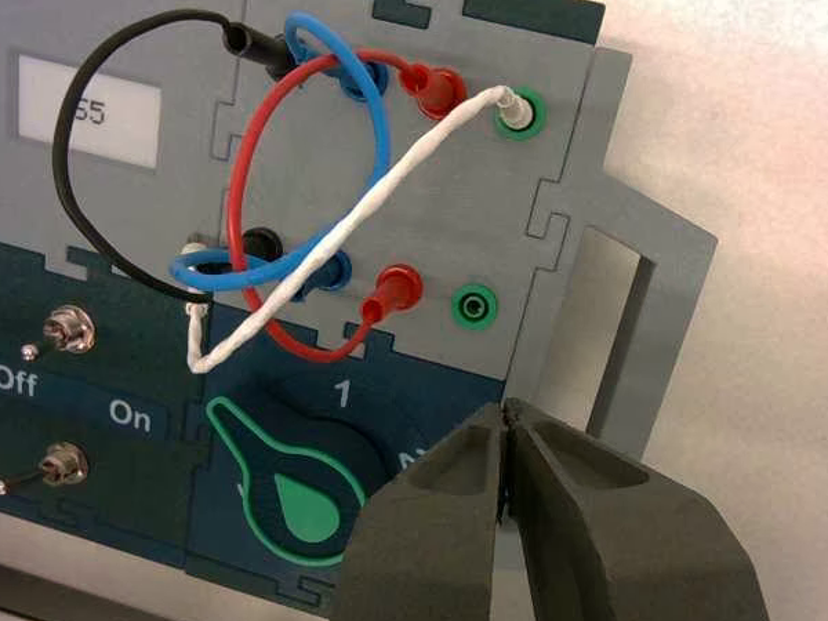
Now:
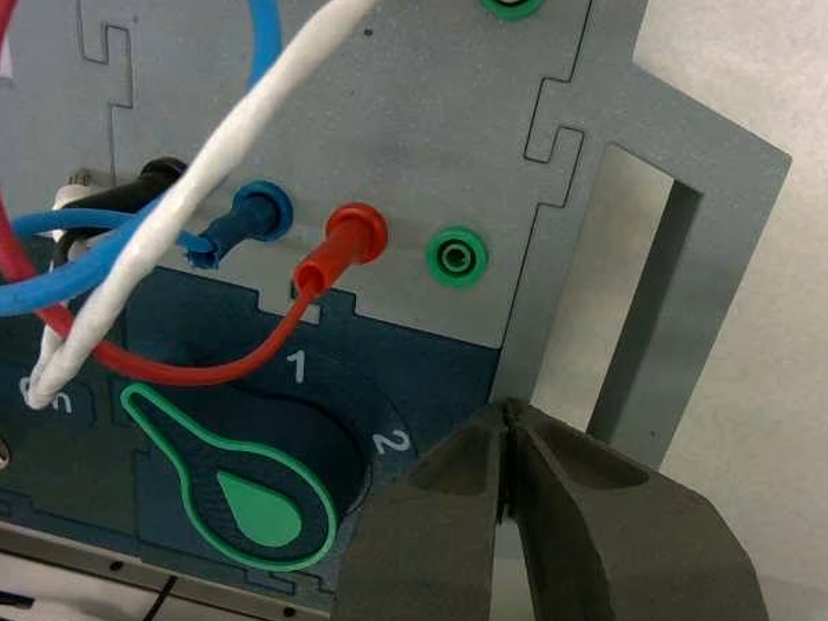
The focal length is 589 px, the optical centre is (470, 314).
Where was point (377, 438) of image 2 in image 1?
[402, 456]
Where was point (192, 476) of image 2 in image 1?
[253, 477]
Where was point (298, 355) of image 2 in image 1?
[344, 384]
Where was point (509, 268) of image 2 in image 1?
[513, 316]
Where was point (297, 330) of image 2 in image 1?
[346, 361]
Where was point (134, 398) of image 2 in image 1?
[217, 408]
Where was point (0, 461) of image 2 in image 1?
[80, 474]
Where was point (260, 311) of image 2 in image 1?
[316, 346]
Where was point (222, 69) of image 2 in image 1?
[311, 166]
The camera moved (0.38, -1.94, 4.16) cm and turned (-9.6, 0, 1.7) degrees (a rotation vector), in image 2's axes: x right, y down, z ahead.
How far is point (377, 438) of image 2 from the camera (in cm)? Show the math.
In image 1: (402, 456)
Lens distortion: small
Without the rotation = (402, 456) rotated by (9.6, 0, -1.7) degrees = (406, 357)
Shift in y = 357 - 438 = -81 px
Pixels from centre = 357 - 314 = 43 px
Depth = (focal length · move down - pixels from centre · move ahead) / shift = (589 · (-1.94) - 43 · 4.16) / (-81) = (-1142.66 - 178.88) / (-81) = -1321.54 / (-81) = 16.3 cm
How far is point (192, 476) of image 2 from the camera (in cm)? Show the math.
In image 1: (253, 477)
Lens distortion: small
Without the rotation = (253, 477) rotated by (9.6, 0, -1.7) degrees = (263, 381)
Shift in y = 381 - 476 = -95 px
Pixels from centre = 381 - 314 = 67 px
Depth = (focal length · move down - pixels from centre · move ahead) / shift = (589 · (-1.94) - 67 · 4.16) / (-95) = (-1142.66 - 278.72) / (-95) = -1421.38 / (-95) = 15.0 cm
